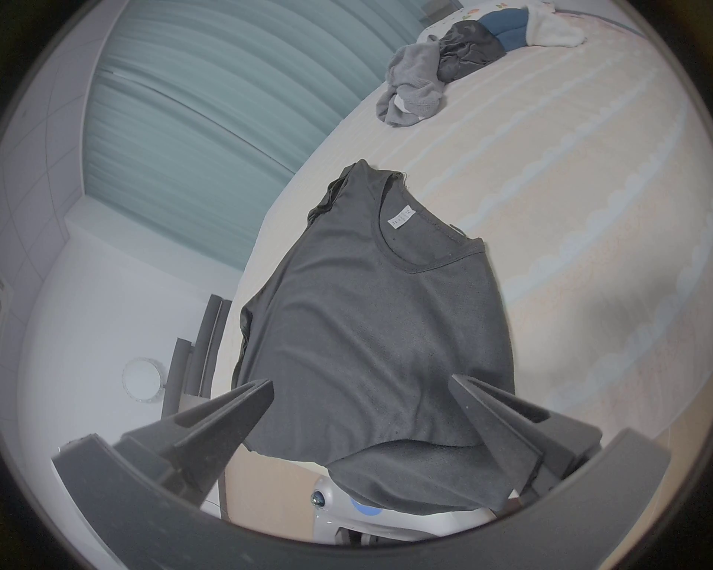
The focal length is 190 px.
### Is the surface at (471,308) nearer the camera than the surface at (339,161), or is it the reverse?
surface at (471,308)

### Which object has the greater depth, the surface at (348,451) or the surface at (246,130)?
surface at (246,130)

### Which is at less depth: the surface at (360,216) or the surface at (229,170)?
surface at (360,216)

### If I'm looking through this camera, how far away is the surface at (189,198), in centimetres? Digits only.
142.5

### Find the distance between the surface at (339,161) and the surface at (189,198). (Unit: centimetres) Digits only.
191.7

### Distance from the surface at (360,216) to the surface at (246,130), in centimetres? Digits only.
156.2

